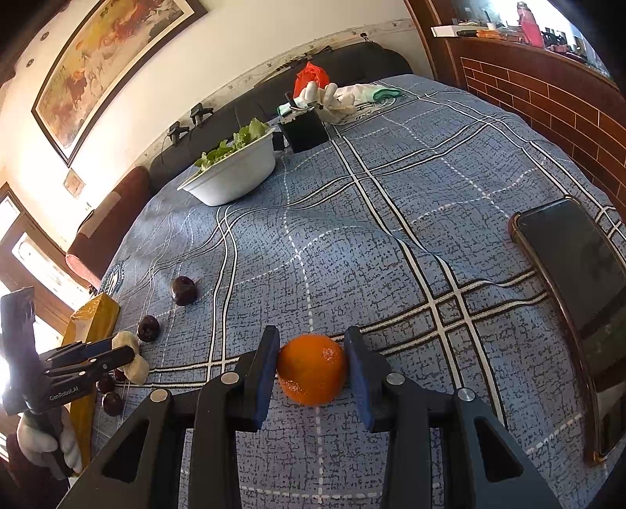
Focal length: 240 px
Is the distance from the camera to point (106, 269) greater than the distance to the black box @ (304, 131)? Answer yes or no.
yes
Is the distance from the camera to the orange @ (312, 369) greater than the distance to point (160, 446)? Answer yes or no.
yes
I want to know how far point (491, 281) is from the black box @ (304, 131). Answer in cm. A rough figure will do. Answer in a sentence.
The real-world distance between point (491, 281) and the black box @ (304, 131) is approximately 29 centimeters.
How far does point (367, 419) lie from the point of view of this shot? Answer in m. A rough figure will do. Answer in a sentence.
Relative to the camera, point (367, 419) sits at a depth of 0.06 meters.
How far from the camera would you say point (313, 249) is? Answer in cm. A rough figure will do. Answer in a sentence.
The distance between the lens and point (313, 249) is 17 centimeters.
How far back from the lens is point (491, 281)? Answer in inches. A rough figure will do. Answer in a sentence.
The depth of point (491, 281) is 4 inches.
